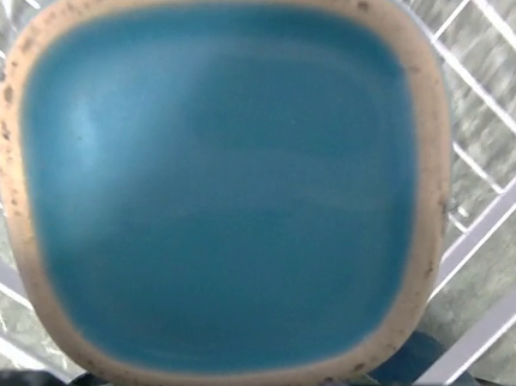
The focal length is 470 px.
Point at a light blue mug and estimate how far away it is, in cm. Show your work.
Location: (225, 122)
Endpoints: (0, 182), (448, 168)
Size in the image = √((448 − 0)² + (182 − 168)²) = 448 px
Real size ≈ 5.1 cm
Distance from the camera = focal length × real size ÷ size in the image = 470 × 5.1 ÷ 448 = 5.4 cm
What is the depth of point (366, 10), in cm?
4.6
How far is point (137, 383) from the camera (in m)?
0.061
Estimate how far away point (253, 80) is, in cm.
4.9
